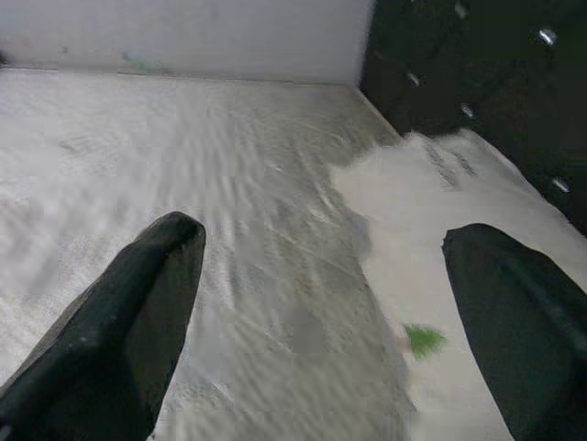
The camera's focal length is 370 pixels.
Find the real distance, not the image one, between the point at (279, 164) and the pillow at (404, 220). Use cm.
=> 42.0 centimeters
What distance is the pillow at (404, 220) from the camera at, in cm?
=> 55.2 centimeters
How much distance separates the camera from the point at (279, 164), in cm?
=> 89.7 centimeters
Which is closer to where the photo was taken from, the point at (215, 269) or the point at (570, 308)?
=> the point at (570, 308)
I'd like the distance from the camera to the point at (274, 389). Use cm.
=> 45.6 centimeters
Estimate the distance that separates the point at (4, 265) and the point at (215, 269). Use cm.
=> 31.9 centimeters
